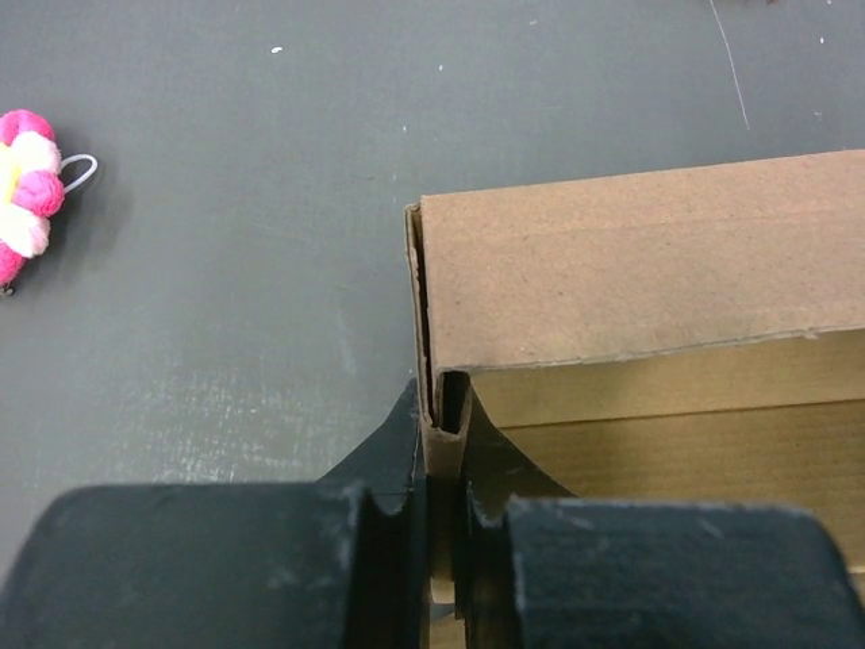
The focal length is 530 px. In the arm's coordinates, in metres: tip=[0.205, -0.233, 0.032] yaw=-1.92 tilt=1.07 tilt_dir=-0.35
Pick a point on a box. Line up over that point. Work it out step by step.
Box: pixel (656, 327)
Where the gripper would land: (442, 393)
Gap right in the image ≈ 0.033 m
Gap up in the image ≈ 0.003 m
Image right, in the arm's axes = (cos(yaw), sin(yaw)) = (cos(-1.92), sin(-1.92)) = (-0.342, -0.940)
Image up, in the arm's axes = (-sin(yaw), cos(yaw)) = (0.940, -0.342)
Move = gap right × image right + gap up × image up = 0.033 × (-0.342, -0.940) + 0.003 × (0.940, -0.342) = (-0.008, -0.032) m
Target = tip + move = (0.205, -0.233) + (-0.008, -0.032) = (0.197, -0.265) m
Length of the move = √((-0.008)² + (-0.032)²) = 0.033 m
Lined up already (within 0.02 m)? 0.033 ≥ 0.02, so no
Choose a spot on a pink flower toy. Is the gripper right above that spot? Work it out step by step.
Pink flower toy: pixel (31, 162)
Where the gripper would land: (442, 393)
Gap right in the image ≈ -0.135 m
Gap up in the image ≈ 0.075 m
Image right, in the arm's axes = (cos(yaw), sin(yaw)) = (cos(-1.92), sin(-1.92)) = (-0.342, -0.940)
Image up, in the arm's axes = (-sin(yaw), cos(yaw)) = (0.940, -0.342)
Move = gap right × image right + gap up × image up = -0.135 × (-0.342, -0.940) + 0.075 × (0.940, -0.342) = (0.117, 0.101) m
Target = tip + move = (0.205, -0.233) + (0.117, 0.101) = (0.322, -0.132) m
Length of the move = √(0.117² + 0.101²) = 0.155 m
Lined up (within 0.02 m)? 0.155 ≥ 0.02, so no
